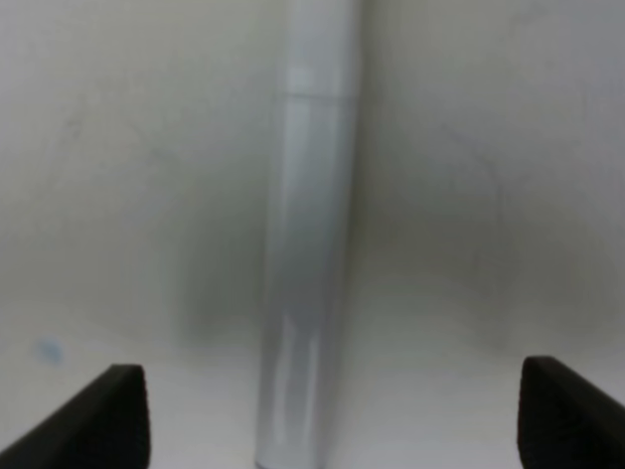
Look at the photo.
how far away is the white pen near [307, 245] from the camera in this shot
(A) 13 cm
(B) 28 cm
(C) 19 cm
(D) 9 cm
Answer:
A
How much distance separates the camera from the point at [477, 420]?
(A) 15 cm
(B) 29 cm
(C) 8 cm
(D) 56 cm
Answer:
A
For this image, is the point at [557, 17] less than 20 cm away from the camera?
(A) Yes
(B) No
Answer:
A
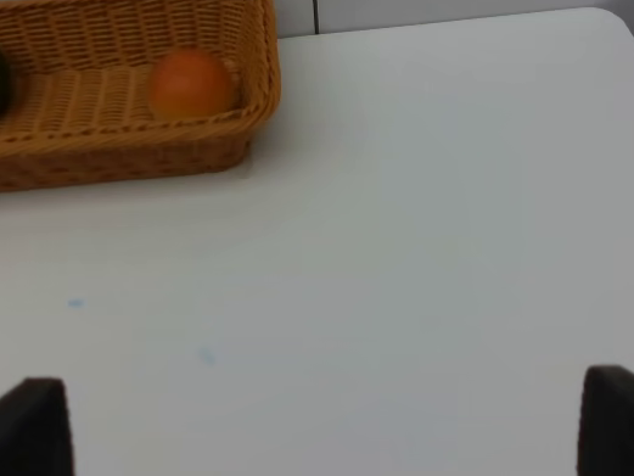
how far away is the tan basket near [96, 157] from the camera in this shot
(A) 148 cm
(B) 73 cm
(C) 51 cm
(D) 104 cm
Answer:
C
How much distance separates the camera from the point at [516, 158]?
(A) 54 cm
(B) 103 cm
Answer:
A
For this image, is the point at [219, 239] less than 80 cm away from the camera?
(A) No
(B) Yes
Answer:
B
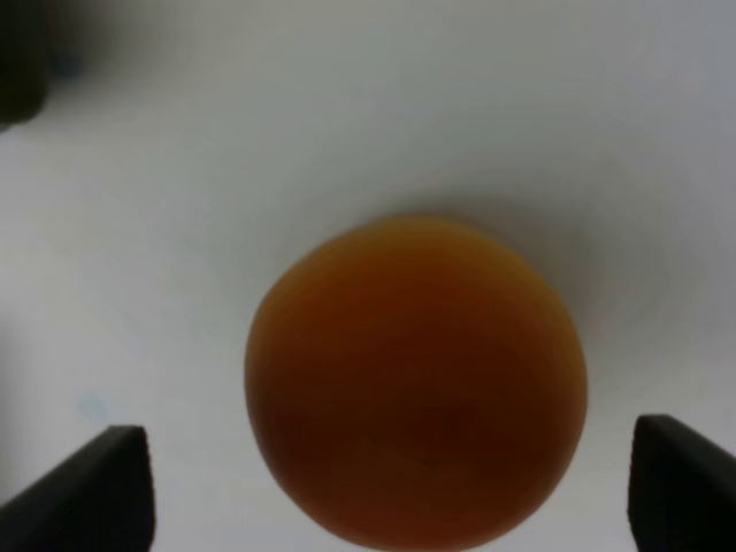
how far away is the point at [61, 273] from the camera in this shot
(A) 59 cm
(B) 32 cm
(C) 17 cm
Answer:
C
How much distance separates the camera from the point at [661, 453]?
(A) 19 cm
(B) 10 cm
Answer:
B
For this image, is the point at [585, 101] less than 7 cm away from the camera?
(A) Yes
(B) No
Answer:
B
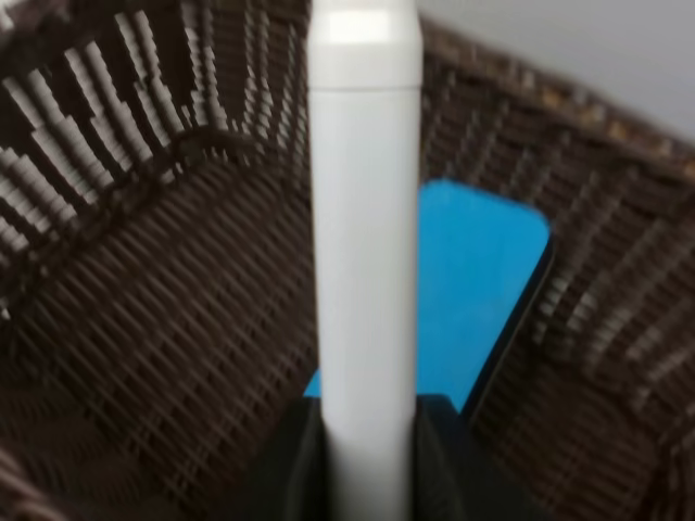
how far away is the pen near [364, 217] from the camera in this shot
(A) 13 cm
(B) 9 cm
(C) 6 cm
(D) 4 cm
Answer:
B
How much distance separates the camera from the point at [595, 408]?
(A) 46 cm
(B) 15 cm
(C) 26 cm
Answer:
C
For this image, is the point at [302, 199] less than 13 cm away from the camera?
(A) Yes
(B) No
Answer:
B
